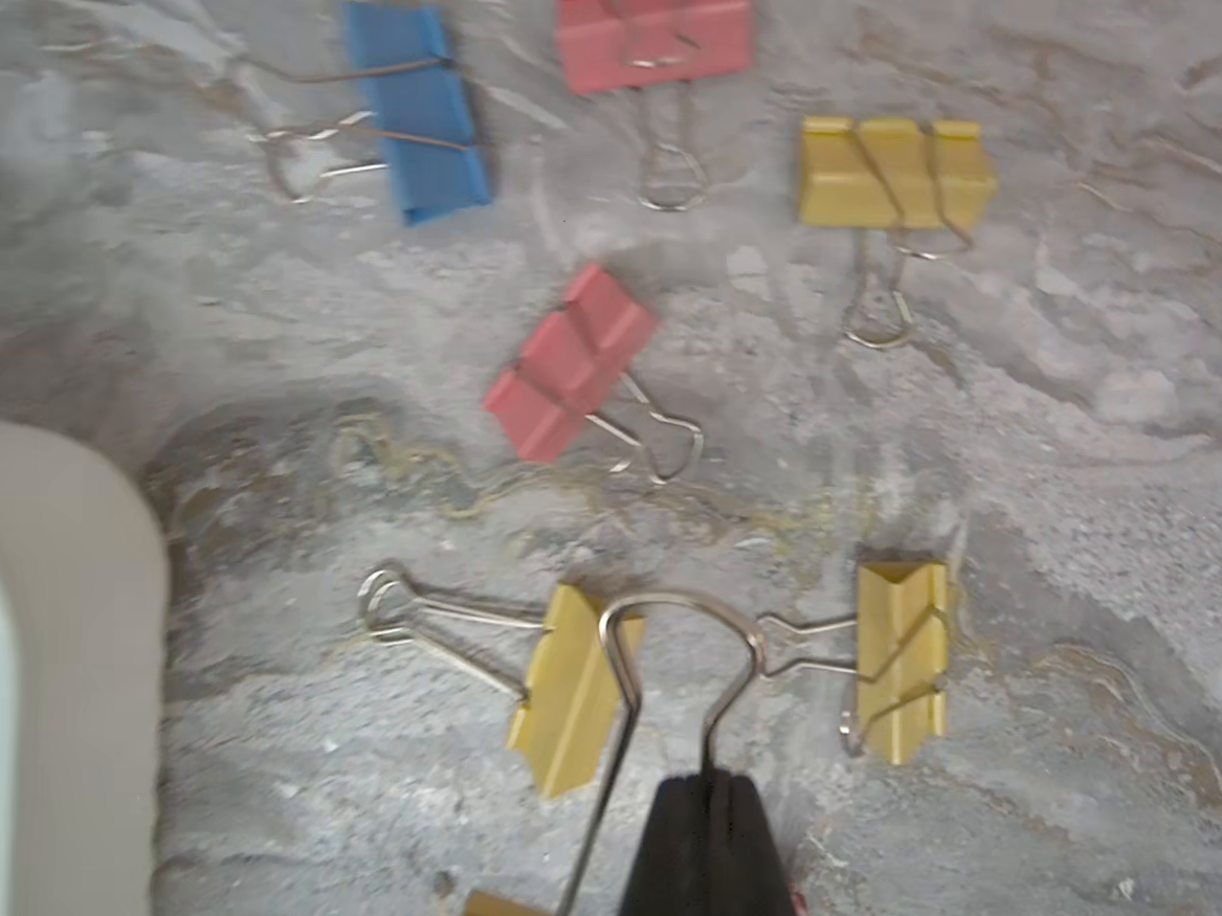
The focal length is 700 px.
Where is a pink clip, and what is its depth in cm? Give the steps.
Position in the image: (658, 35)
Edges: (557, 40), (750, 10)
Size in pixels = sqrt((750 - 557)^2 + (40 - 10)^2) = 195 px
True size ≈ 5.1 cm
Depth = focal length * true size / size in pixels = 700 * 5.1 / 195 = 18.3 cm
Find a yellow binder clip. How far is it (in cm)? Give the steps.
Position in the image: (894, 715)
Edges: (779, 663), (947, 663)
Size in pixels = 947 - 779 = 168 px
True size ≈ 5.0 cm
Depth = focal length * true size / size in pixels = 700 * 5.0 / 168 = 20.8 cm
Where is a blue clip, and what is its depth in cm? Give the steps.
Position in the image: (420, 109)
Edges: (372, 115), (464, 90)
Size in pixels = sqrt((464 - 372)^2 + (115 - 90)^2) = 95 px
True size ≈ 2.5 cm
Depth = focal length * true size / size in pixels = 700 * 2.5 / 95 = 18.4 cm
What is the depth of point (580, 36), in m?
0.185
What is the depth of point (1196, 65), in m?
0.208
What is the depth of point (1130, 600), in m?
0.223
